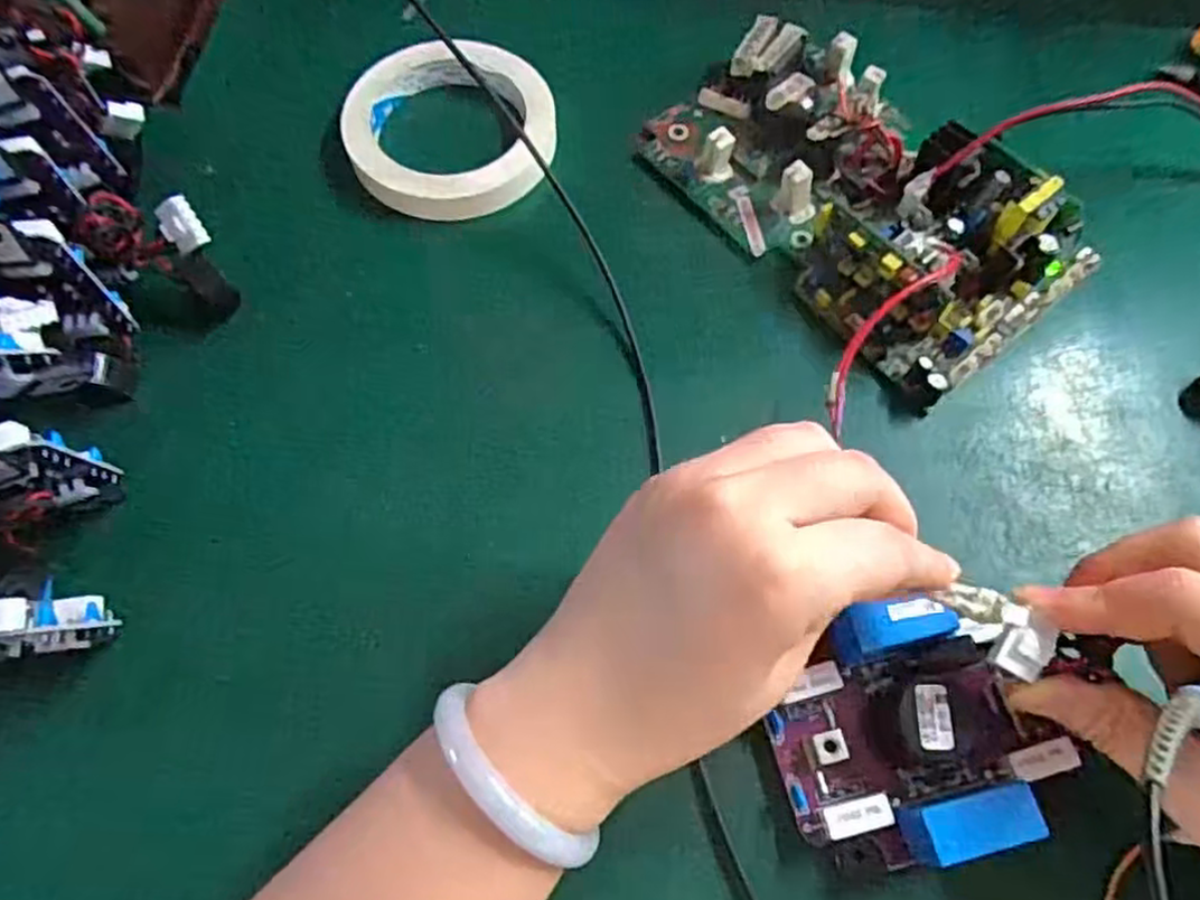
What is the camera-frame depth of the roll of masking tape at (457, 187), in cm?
41.0
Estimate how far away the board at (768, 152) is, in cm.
39.0
